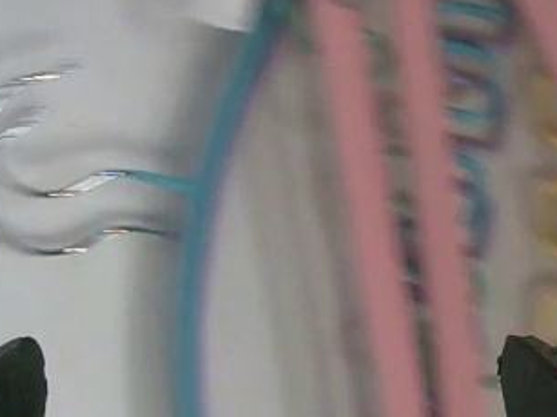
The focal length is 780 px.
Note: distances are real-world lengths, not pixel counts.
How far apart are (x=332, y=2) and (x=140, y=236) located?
0.376 ft

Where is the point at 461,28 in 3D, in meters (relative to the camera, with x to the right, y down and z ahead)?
(0.078, -0.076, 0.338)

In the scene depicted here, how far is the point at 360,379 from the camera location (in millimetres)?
302

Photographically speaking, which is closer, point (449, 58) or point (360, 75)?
point (360, 75)

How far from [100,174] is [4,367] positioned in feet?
0.605

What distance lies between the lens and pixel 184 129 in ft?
1.032

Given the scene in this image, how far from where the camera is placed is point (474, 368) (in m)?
0.284

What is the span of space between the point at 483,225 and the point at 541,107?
0.059 metres

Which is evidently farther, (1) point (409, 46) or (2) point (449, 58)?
(2) point (449, 58)

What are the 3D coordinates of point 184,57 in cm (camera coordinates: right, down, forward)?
(-3.8, -6.1, 32.1)

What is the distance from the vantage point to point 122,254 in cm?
30.1

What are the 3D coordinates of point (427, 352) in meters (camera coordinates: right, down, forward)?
(0.055, 0.054, 0.287)

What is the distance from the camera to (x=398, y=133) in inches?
11.95

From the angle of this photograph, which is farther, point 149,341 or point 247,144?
point 247,144

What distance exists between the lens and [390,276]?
279 millimetres

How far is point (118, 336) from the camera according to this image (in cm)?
29.4

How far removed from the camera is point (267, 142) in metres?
0.318

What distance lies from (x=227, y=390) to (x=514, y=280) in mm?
126

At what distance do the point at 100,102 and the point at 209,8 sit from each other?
0.057 meters

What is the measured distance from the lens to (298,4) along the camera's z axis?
32.7 centimetres

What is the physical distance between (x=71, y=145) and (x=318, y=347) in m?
0.125
